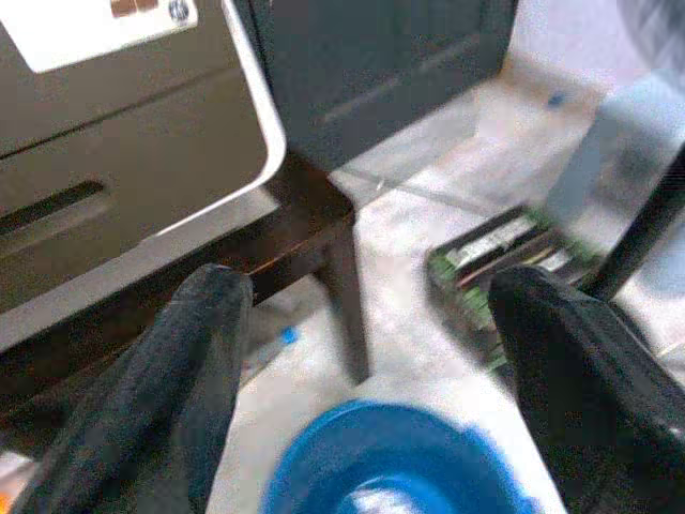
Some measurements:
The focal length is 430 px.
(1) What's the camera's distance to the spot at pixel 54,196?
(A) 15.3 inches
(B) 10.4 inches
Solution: B
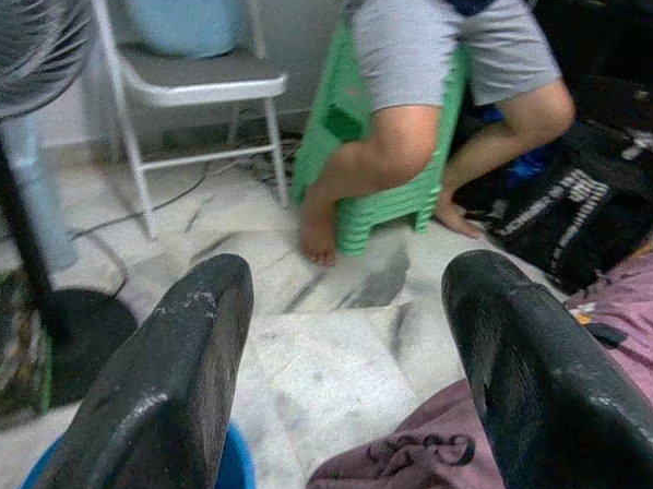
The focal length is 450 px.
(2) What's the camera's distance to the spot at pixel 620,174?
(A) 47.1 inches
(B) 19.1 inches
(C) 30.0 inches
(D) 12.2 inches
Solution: A
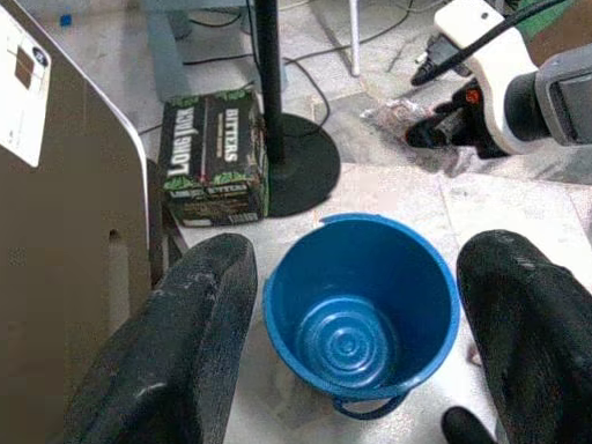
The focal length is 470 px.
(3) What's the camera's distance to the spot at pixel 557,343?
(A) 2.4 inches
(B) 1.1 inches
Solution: A
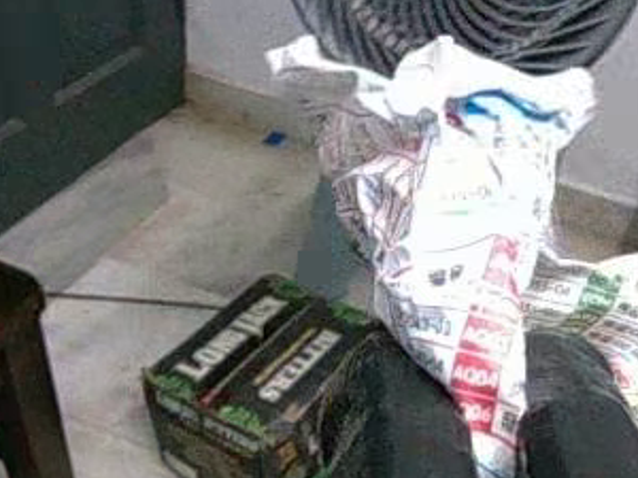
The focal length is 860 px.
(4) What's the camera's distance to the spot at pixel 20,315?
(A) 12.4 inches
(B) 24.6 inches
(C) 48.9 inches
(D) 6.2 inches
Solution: B
